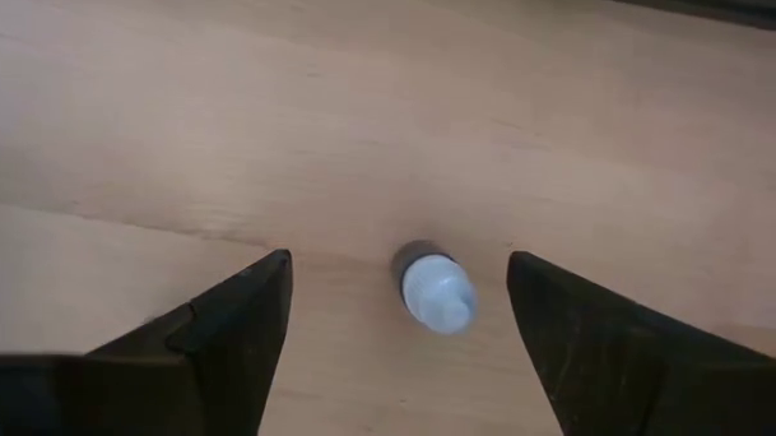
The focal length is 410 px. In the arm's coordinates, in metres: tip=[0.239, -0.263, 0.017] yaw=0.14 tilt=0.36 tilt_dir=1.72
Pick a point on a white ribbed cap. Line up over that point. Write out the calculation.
White ribbed cap: at (437, 287)
Going straight down, the gripper lands at: (408, 276)
Gap right in the picture ≈ 0.006 m
Gap up in the picture ≈ -0.001 m
Picture right, in the arm's axes = (cos(yaw), sin(yaw)) = (cos(0.14), sin(0.14)) = (0.990, 0.140)
Picture up, in the arm's axes = (-sin(yaw), cos(yaw)) = (-0.140, 0.990)
Move = gap right × picture right + gap up × picture up = 0.006 × (0.990, 0.140) + (-0.001) × (-0.140, 0.990) = (0.006, 0.000) m
Target = tip + move = (0.239, -0.263) + (0.006, 0.000) = (0.245, -0.263) m
Distance to move = √(0.006² + 0.000²) = 0.006 m
Lined up before the move (within 0.02 m)? 0.006 < 0.02, so yes
